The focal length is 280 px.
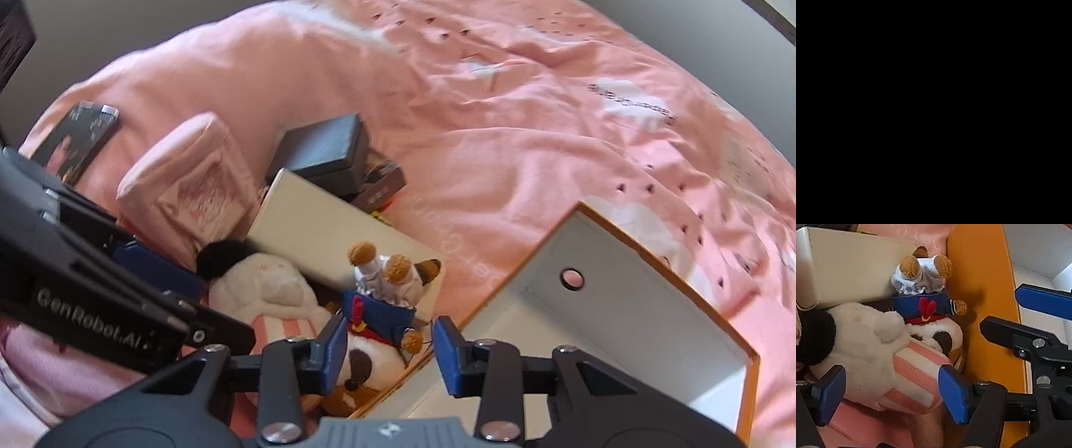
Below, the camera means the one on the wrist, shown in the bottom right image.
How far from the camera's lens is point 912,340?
0.203 meters

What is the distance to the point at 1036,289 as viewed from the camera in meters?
0.194

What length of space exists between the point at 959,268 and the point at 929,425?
17.6 centimetres

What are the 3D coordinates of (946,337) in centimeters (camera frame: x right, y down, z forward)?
(1.1, 0.1, 23.9)

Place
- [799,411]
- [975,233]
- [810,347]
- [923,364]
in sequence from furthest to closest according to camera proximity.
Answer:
[975,233] → [923,364] → [810,347] → [799,411]

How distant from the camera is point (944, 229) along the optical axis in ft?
1.179

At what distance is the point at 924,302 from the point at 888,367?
0.230ft

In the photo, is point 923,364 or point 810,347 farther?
point 923,364

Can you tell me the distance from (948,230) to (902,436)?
0.271m

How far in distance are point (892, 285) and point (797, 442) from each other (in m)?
0.192

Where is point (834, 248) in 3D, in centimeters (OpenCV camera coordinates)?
(-7.1, -6.3, 18.9)

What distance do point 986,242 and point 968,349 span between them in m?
0.107

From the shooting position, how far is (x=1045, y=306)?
192 mm

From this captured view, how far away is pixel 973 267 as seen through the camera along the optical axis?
0.288 meters

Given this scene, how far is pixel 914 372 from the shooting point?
18.7cm

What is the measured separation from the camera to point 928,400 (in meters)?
0.191

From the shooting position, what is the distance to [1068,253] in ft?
1.286

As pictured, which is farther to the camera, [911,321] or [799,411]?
[911,321]

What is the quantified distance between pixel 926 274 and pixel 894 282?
0.029m

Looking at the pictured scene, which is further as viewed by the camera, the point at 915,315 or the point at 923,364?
the point at 915,315

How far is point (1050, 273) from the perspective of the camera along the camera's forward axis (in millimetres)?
440

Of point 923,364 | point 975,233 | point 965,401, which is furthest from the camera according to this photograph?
point 975,233

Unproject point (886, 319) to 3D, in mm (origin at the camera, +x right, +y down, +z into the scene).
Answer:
(-32, -11, 188)
